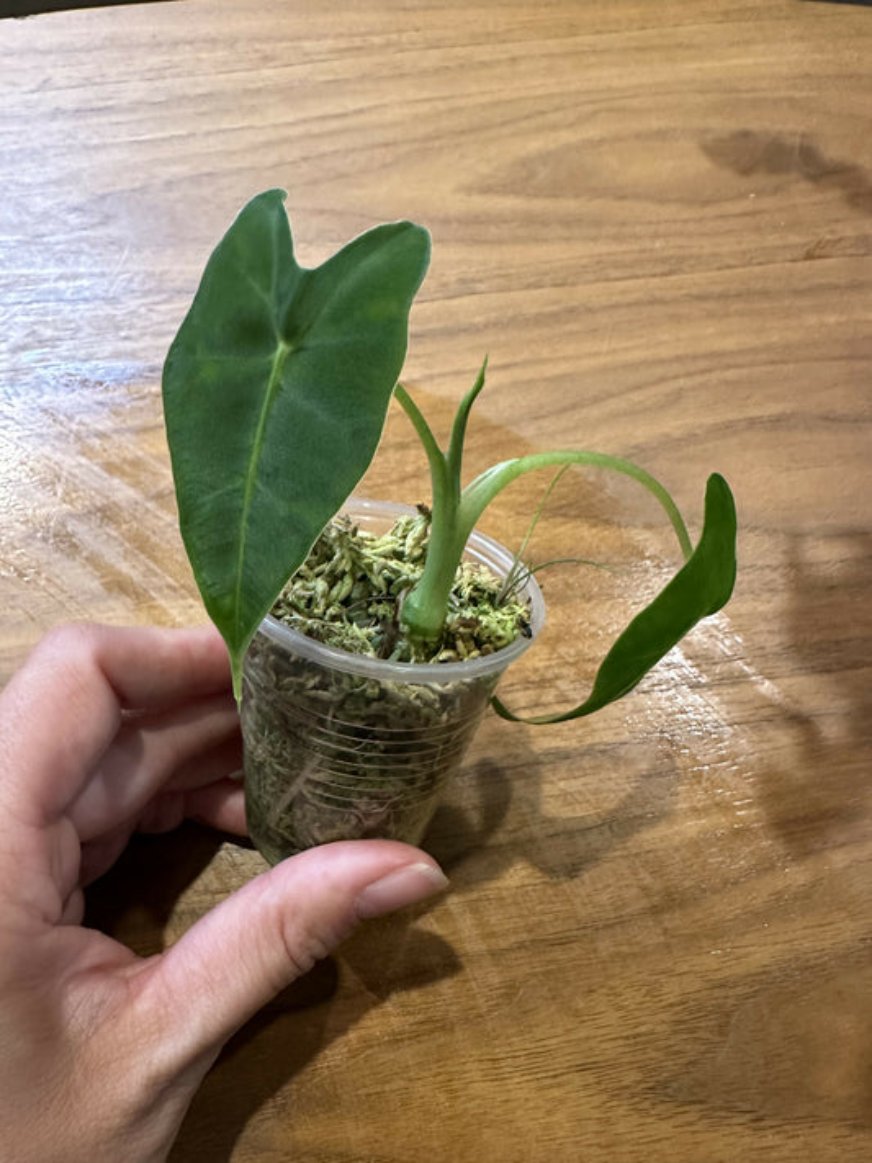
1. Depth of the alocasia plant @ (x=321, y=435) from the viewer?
0.326 metres
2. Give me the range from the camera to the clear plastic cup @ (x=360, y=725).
0.383 metres
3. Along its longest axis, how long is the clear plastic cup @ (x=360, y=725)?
0.088 metres
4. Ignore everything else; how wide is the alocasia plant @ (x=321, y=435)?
0.111 metres
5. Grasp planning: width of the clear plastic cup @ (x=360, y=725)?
0.056 metres
